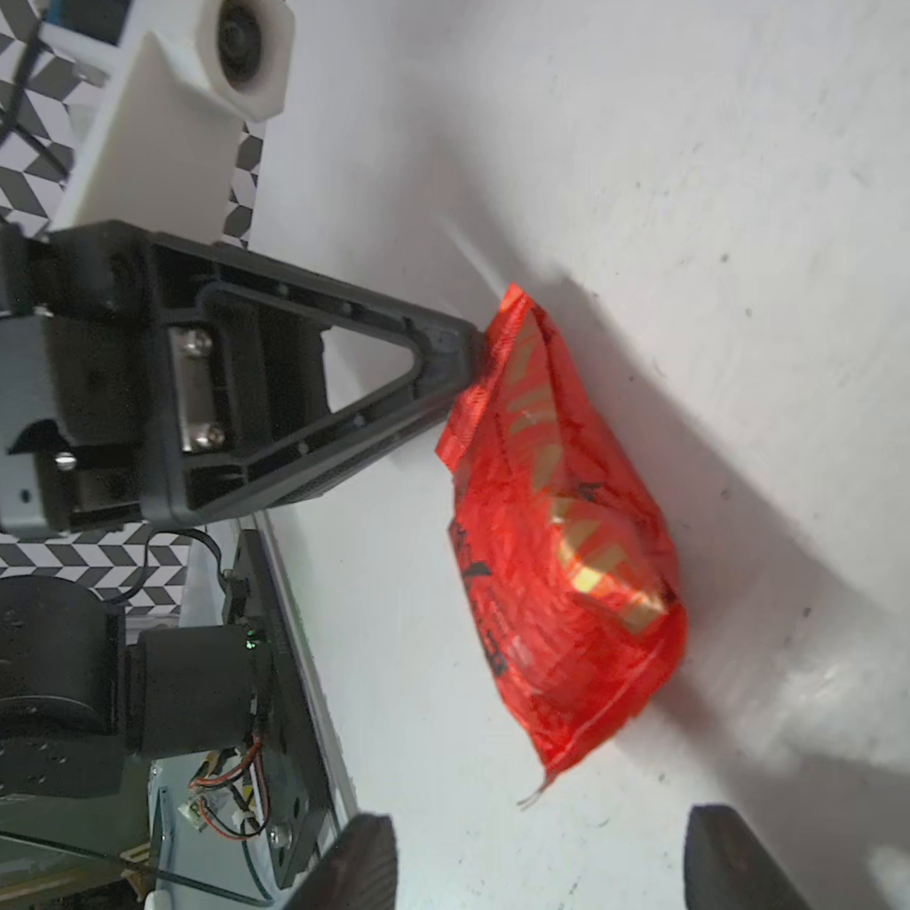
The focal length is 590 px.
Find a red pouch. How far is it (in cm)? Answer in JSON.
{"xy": [561, 542], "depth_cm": 10.9}
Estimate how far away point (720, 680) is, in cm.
10.8
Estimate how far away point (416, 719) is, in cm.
19.3
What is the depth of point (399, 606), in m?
0.204
